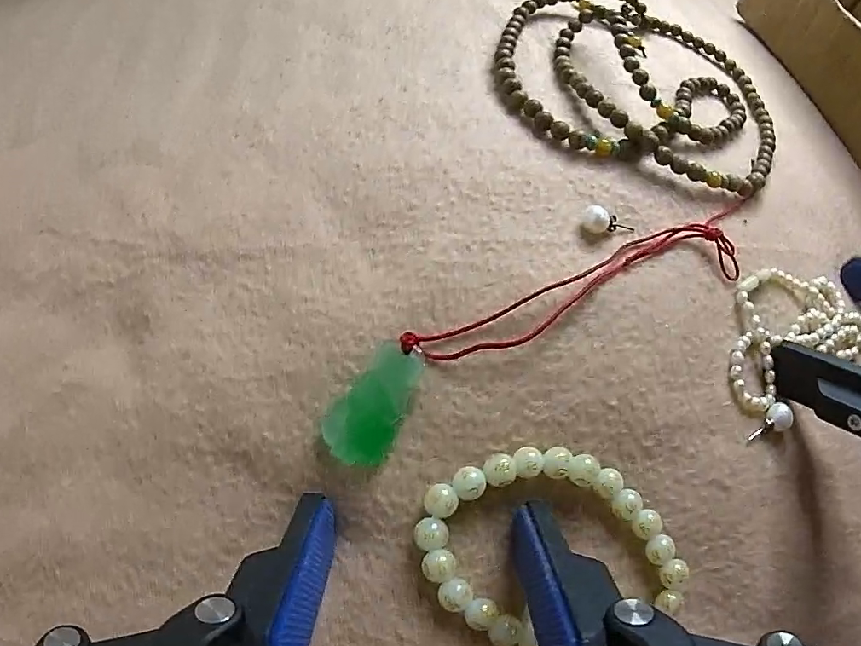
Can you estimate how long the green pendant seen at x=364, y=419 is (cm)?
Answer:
3.0 cm
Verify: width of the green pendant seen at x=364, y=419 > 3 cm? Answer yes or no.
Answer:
no
